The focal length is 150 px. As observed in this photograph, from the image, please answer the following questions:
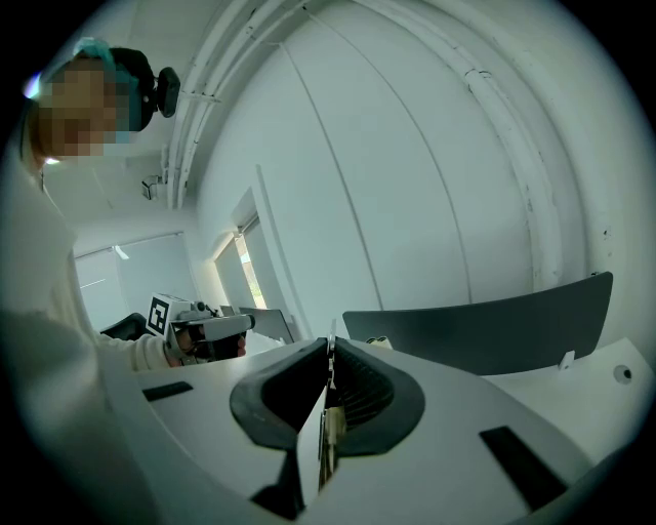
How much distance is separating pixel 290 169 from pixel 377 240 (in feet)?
1.74

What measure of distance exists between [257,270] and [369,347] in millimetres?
1525

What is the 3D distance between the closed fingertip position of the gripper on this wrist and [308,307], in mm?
736

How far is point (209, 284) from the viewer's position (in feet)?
7.24

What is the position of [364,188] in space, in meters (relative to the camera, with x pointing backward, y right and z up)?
(-0.490, 0.117, 0.253)

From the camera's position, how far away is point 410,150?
0.37 m

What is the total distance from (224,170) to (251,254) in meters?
0.84

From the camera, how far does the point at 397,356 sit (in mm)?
78

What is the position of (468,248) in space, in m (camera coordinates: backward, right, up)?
(-0.347, 0.389, 0.039)

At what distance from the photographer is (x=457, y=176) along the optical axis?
12.59 inches

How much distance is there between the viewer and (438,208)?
0.38 m

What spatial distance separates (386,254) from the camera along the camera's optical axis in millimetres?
499

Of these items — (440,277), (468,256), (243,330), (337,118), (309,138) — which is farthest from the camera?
(309,138)

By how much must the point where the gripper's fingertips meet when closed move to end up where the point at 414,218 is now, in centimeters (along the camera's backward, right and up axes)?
(-31.5, 26.0, 18.4)

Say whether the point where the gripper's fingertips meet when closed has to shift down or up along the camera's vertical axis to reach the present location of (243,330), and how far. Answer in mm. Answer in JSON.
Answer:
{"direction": "down", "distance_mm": 55}

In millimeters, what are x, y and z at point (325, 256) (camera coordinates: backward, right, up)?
(-658, -20, 24)

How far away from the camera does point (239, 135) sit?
88.9 cm

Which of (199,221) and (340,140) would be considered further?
(199,221)

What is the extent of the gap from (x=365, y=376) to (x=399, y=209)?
0.47 meters

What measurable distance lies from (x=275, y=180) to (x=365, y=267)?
64.3cm

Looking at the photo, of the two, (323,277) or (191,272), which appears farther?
(191,272)

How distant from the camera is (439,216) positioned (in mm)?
378

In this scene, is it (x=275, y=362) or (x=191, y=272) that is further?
(x=191, y=272)

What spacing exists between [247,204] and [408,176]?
1.10 m

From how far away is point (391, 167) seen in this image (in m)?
0.42

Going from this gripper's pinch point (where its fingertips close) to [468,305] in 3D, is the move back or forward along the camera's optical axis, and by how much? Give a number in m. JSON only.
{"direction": "forward", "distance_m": 0.172}

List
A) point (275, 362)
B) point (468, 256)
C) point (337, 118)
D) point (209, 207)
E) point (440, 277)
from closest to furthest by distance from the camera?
point (275, 362) → point (468, 256) → point (440, 277) → point (337, 118) → point (209, 207)
